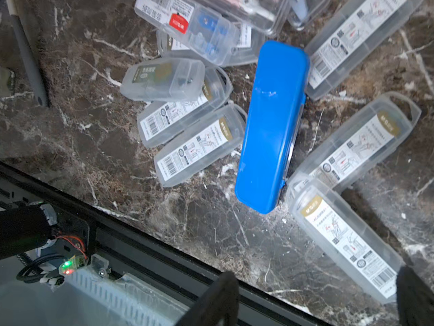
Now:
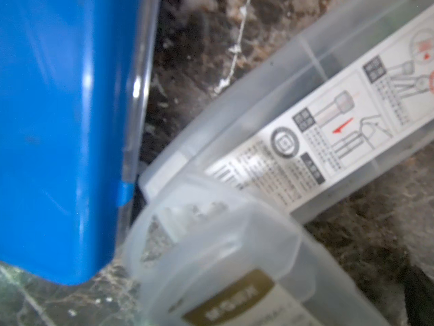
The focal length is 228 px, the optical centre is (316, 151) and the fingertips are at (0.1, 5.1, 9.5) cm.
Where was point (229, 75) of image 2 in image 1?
[312, 147]
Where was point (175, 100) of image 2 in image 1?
[295, 155]
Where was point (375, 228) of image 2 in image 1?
[366, 204]
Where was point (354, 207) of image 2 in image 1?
[357, 194]
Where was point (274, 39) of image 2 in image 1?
[326, 135]
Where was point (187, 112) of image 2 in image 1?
[298, 159]
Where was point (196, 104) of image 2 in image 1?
[301, 157]
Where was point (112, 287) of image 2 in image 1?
[268, 225]
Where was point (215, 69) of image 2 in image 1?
[308, 145]
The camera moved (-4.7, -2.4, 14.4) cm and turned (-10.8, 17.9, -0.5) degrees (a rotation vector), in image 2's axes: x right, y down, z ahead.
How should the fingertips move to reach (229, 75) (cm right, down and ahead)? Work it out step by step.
In image 1: (312, 147)
Lens distortion: small, but non-square pixels can throw off triangulation
Estimated depth ~ 7.8 cm
Right of the camera ~ -3.0 cm
Down from the camera ~ -2.4 cm
Offset = (right, down, depth) - fingertips = (-3.0, -2.4, 7.8) - (0.1, 5.1, 9.5) = (-3.1, -7.5, -1.7) cm
Would the fingertips close on that exact spot? no
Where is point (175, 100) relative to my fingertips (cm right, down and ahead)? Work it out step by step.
In image 1: (295, 155)
Lens distortion: small, but non-square pixels can throw off triangulation
Estimated depth ~ 7.9 cm
Right of the camera ~ -4.9 cm
Down from the camera ~ -1.6 cm
Offset = (right, down, depth) - fingertips = (-4.9, -1.6, 7.9) - (0.1, 5.1, 9.5) = (-5.0, -6.7, -1.6) cm
Would the fingertips close on that exact spot? no
